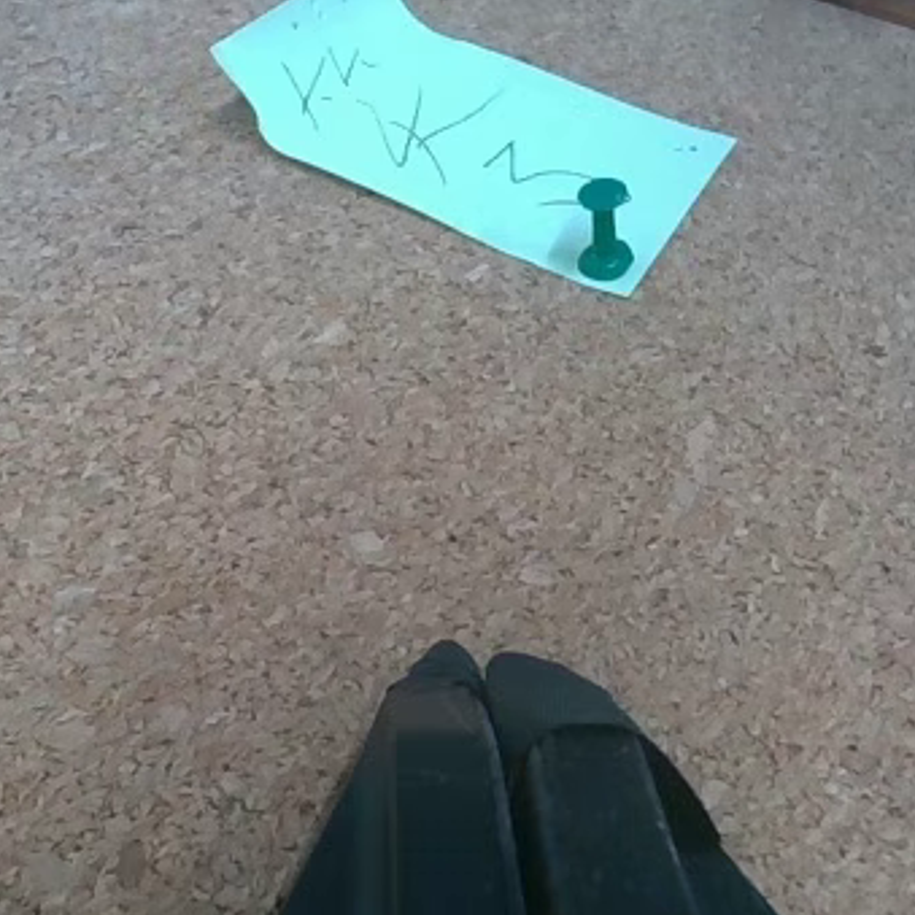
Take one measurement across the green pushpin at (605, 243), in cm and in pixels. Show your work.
True size ≈ 1.4 cm
Edges: (605, 179), (605, 279)
Size in the image = 279 − 179 = 100 px
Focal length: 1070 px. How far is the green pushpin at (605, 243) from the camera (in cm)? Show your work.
Depth = focal length × true size ÷ size in the image = 1070 × 1.4 ÷ 100 = 15.0 cm
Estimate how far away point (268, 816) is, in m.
0.097
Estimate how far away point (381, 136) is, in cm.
16.7
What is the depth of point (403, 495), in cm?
12.3
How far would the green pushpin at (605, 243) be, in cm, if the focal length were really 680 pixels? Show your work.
Depth = focal length × true size ÷ size in the image = 680 × 1.4 ÷ 100 = 9.5 cm
